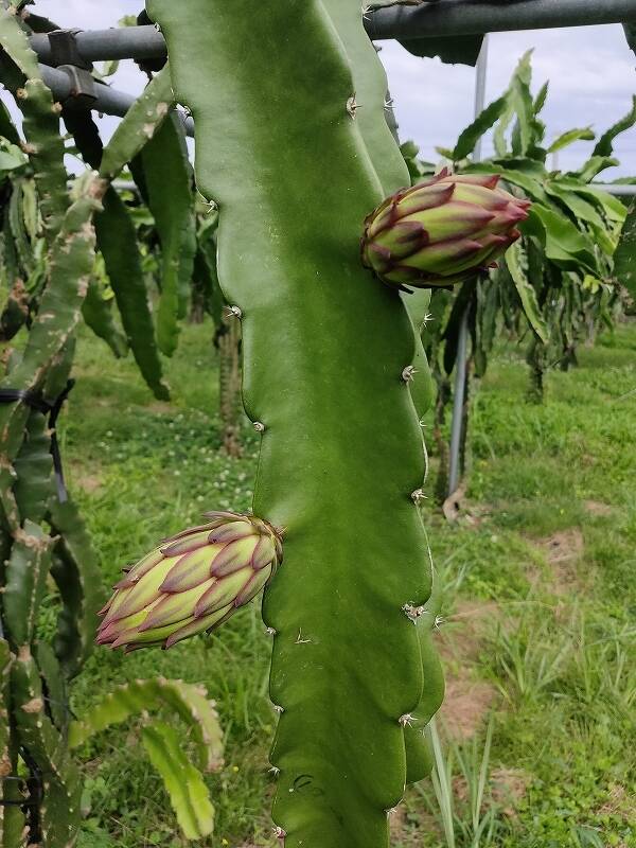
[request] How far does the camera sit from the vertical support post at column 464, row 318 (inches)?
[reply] Around 133.8 in.
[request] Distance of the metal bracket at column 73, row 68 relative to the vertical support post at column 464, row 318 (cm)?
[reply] Best guess: 202.9 cm.
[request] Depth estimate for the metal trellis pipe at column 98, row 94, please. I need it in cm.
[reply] Depth: 161.2 cm.
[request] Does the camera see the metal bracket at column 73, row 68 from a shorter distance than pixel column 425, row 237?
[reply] no
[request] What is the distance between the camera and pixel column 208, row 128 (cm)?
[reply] Looks like 115.9 cm.
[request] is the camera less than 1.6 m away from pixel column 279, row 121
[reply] yes
